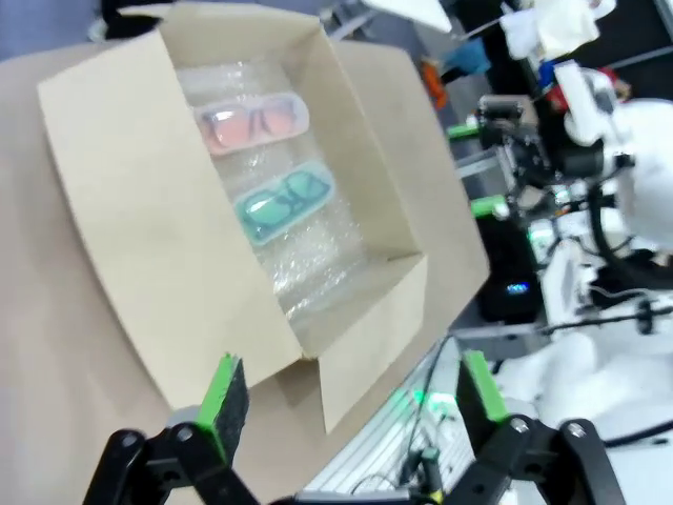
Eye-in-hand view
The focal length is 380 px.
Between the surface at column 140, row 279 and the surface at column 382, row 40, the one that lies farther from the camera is the surface at column 382, row 40.
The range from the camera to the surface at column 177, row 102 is 0.300 m.
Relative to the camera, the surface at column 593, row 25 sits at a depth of 1.976 m.
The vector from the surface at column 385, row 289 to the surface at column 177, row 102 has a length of 0.306 m.
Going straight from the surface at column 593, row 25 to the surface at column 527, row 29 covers 0.548 m.
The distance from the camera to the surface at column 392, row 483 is 0.757 m.
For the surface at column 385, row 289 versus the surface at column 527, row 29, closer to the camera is the surface at column 385, row 289.
